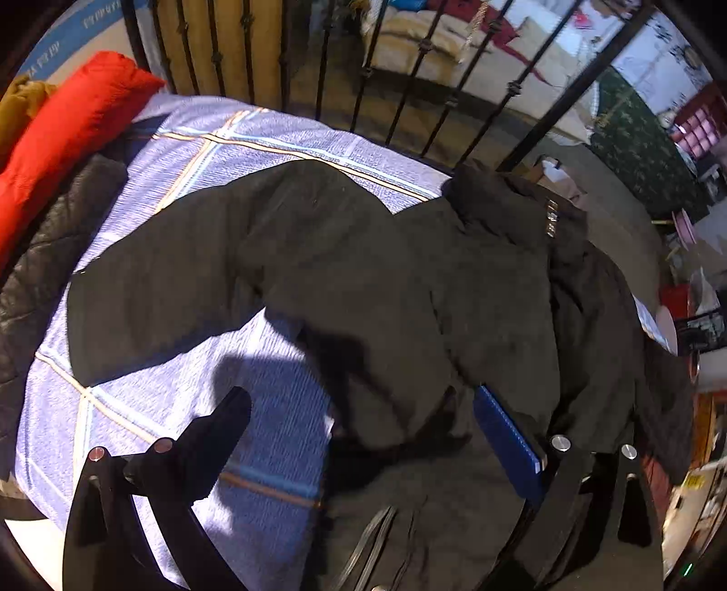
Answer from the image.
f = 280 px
### distance camera the spot at pixel (483, 311)
(A) 221 mm
(B) 345 mm
(C) 540 mm
(D) 844 mm
A

### Which one is closer to the lens, the spot at pixel (325, 340) or the spot at pixel (205, 171), in this image?
(A) the spot at pixel (325, 340)
(B) the spot at pixel (205, 171)
A

### Less than 300 mm from the camera: is that where the spot at pixel (269, 398) is?
(A) Yes
(B) No
A

### For this photo, is the spot at pixel (311, 537) or the spot at pixel (562, 395) closer to the camera?
(A) the spot at pixel (562, 395)
(B) the spot at pixel (311, 537)
B

